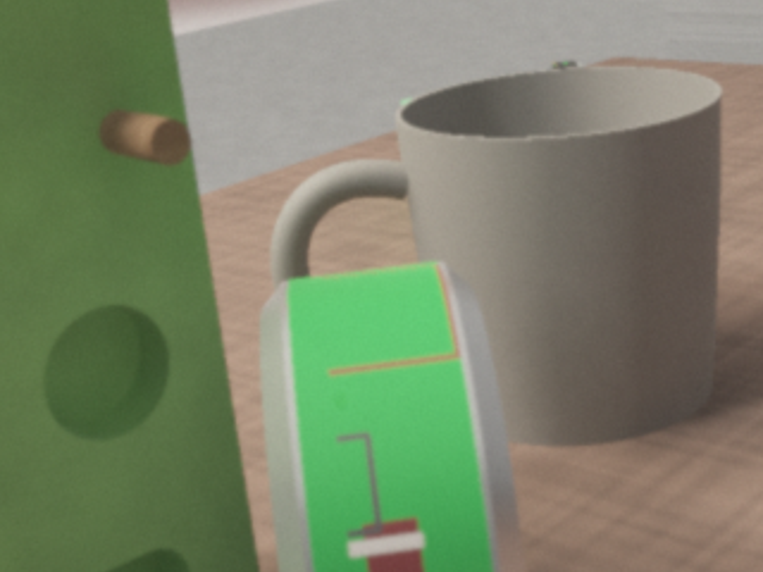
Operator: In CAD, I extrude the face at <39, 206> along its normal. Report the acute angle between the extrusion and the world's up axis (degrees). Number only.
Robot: 90
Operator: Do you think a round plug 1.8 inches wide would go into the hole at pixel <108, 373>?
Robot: no
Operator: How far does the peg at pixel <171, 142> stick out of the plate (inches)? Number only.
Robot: 0.7
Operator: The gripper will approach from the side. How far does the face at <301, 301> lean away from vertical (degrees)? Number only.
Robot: 86
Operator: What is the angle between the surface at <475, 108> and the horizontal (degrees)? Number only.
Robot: 88
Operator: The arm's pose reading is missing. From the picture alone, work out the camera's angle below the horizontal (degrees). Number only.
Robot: 19
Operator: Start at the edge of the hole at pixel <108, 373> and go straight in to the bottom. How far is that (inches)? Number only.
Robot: 0.4
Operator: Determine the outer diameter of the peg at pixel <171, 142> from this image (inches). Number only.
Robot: 0.3
